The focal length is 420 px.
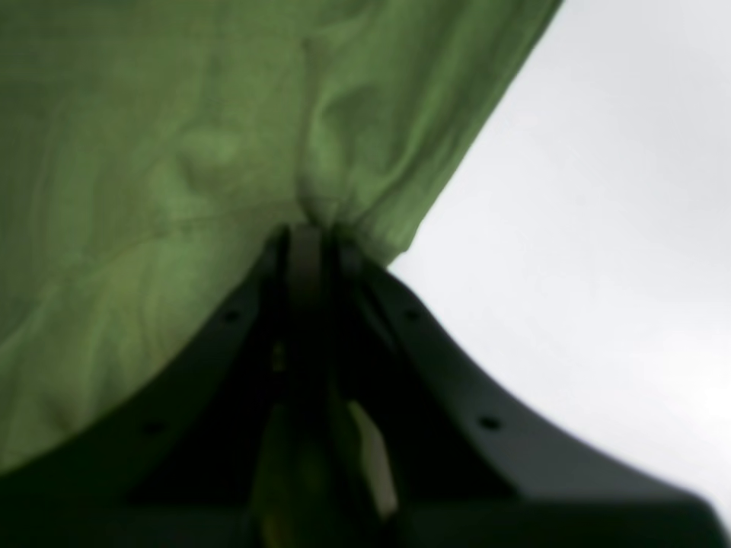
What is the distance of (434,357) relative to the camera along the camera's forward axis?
0.238ft

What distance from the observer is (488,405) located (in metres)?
0.063

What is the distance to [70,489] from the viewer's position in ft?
0.147

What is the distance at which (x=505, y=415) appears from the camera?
0.062 metres

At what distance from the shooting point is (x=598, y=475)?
0.174 ft
